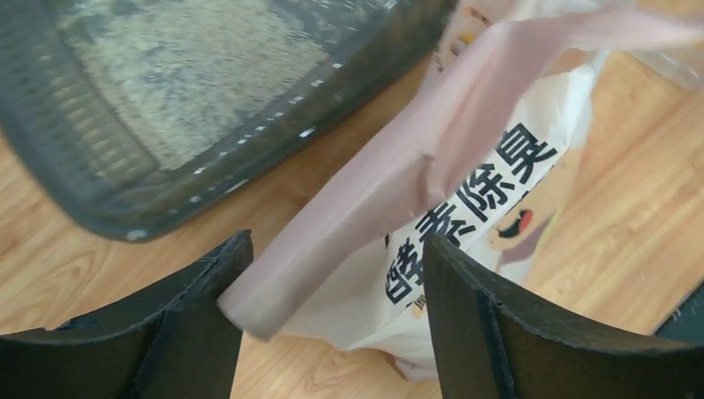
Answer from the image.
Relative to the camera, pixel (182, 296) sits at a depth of 3.6 inches.
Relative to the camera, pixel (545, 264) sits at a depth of 15.2 inches.
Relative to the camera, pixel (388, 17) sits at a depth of 11.3 inches.
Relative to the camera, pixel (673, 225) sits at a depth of 15.7 inches.
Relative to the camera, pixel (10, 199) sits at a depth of 14.2 inches.
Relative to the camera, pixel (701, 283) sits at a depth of 15.5 inches.
